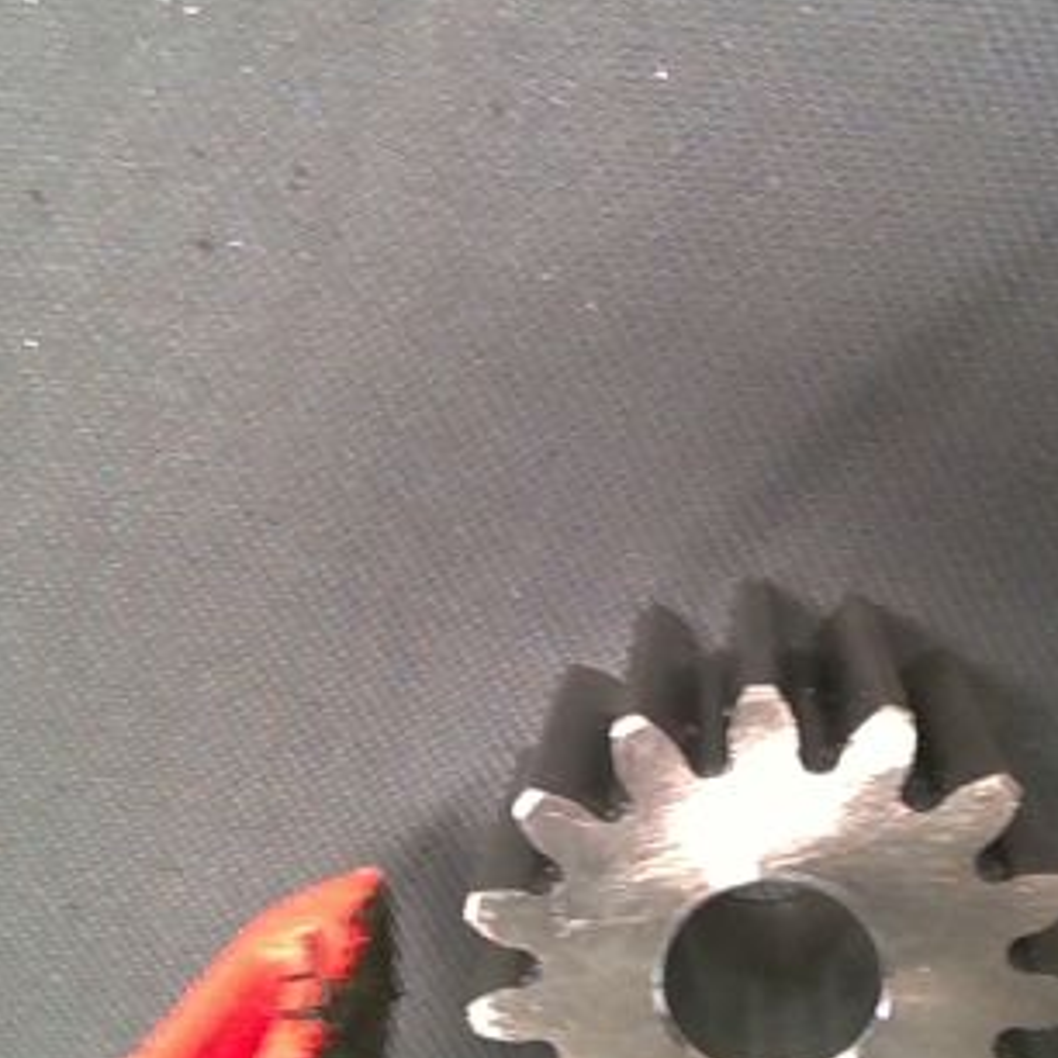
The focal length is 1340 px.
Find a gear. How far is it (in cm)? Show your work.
Position in the image: (772, 990)
Edges: (555, 1046), (1014, 783)
Span in the image = sqrt((1014 - 555)^2 + (1046 - 783)^2) = 529 px
Real span: about 3.7 cm
Distance from the camera = focal length * real span / span in the image = 1340 * 3.7 / 529 = 9.4 cm
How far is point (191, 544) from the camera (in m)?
0.108
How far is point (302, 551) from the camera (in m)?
0.108
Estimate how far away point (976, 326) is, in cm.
10.0
